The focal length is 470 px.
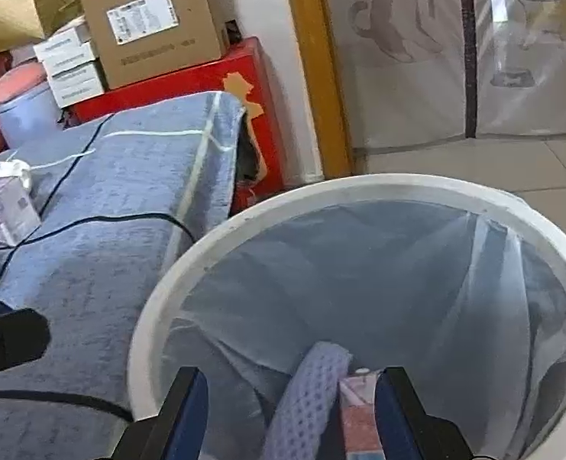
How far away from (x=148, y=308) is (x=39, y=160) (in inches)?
14.87

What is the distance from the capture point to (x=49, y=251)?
0.329 metres

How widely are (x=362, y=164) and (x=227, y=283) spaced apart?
114.5cm

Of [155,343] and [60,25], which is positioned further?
[60,25]

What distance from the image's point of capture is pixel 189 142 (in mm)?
458

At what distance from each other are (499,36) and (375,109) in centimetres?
44.0

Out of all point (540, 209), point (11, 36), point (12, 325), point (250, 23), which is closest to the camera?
point (12, 325)

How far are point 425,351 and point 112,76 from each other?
81.4cm

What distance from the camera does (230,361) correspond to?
0.302m

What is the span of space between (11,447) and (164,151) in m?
0.313

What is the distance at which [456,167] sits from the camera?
1293 millimetres

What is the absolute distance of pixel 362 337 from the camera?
336mm

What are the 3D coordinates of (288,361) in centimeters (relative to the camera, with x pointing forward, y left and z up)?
(33.5, -0.4, -9.6)

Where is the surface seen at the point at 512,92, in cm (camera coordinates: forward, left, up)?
(126.6, -68.9, 42.6)

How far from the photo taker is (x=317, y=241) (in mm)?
327

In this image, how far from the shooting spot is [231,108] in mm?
522

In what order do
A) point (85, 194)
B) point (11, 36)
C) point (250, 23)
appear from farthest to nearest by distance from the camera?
point (250, 23) → point (11, 36) → point (85, 194)

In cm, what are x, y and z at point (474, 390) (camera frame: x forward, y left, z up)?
(29.0, -13.2, -10.8)

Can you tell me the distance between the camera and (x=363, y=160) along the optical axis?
141.1 centimetres

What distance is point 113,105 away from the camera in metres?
0.902

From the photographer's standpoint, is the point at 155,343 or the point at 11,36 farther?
the point at 11,36

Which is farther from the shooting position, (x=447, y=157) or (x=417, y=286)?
(x=447, y=157)

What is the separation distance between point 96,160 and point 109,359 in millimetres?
267
